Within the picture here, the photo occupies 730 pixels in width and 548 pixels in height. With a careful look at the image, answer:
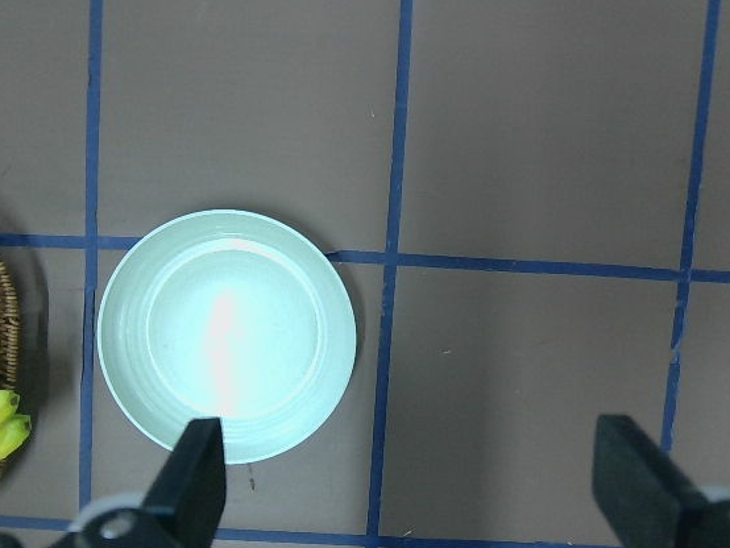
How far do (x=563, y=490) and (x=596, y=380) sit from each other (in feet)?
0.321

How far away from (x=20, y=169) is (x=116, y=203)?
0.262ft

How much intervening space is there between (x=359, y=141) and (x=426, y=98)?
63 millimetres

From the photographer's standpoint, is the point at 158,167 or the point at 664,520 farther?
the point at 158,167

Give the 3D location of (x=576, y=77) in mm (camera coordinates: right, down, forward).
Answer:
(167, -156, 489)

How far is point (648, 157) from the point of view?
495mm

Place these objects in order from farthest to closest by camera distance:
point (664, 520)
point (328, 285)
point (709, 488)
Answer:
point (709, 488), point (328, 285), point (664, 520)

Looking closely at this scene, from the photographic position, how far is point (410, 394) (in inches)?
19.97

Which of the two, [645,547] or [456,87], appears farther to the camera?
[456,87]

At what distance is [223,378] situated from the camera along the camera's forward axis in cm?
49.6

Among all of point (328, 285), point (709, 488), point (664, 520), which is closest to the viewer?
point (664, 520)

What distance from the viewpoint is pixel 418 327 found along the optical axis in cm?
50.3

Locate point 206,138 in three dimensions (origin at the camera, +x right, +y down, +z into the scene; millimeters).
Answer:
(-125, -107, 488)

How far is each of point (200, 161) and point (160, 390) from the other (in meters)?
0.186

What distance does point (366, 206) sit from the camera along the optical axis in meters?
0.494

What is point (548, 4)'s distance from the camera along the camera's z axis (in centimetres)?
48.5

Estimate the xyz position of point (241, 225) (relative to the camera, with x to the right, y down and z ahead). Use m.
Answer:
(-0.095, -0.037, 0.477)

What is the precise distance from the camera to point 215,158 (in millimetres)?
489

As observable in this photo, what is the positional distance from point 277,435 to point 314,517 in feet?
0.270

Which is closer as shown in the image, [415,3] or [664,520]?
[664,520]

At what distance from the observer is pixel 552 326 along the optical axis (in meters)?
0.505

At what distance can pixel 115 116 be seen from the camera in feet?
1.592

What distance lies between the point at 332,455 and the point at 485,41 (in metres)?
0.355
